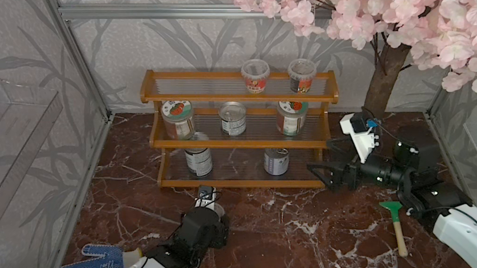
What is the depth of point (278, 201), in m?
1.010
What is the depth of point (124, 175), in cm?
106.0
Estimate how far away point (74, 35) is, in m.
1.013
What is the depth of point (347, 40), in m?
0.626
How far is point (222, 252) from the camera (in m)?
0.904
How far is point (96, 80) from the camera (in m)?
1.151
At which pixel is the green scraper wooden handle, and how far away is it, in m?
(402, 248), 0.897 m
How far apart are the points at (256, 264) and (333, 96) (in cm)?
47.0
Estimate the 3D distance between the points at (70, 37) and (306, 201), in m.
0.838
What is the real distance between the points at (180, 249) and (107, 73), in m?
0.726
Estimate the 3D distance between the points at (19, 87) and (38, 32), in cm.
21.8
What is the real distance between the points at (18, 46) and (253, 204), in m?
0.719
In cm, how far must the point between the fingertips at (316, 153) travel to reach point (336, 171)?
10.2
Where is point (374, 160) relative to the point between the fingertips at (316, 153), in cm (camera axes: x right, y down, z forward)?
9.5, 1.0, -7.8
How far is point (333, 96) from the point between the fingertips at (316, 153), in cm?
18.7
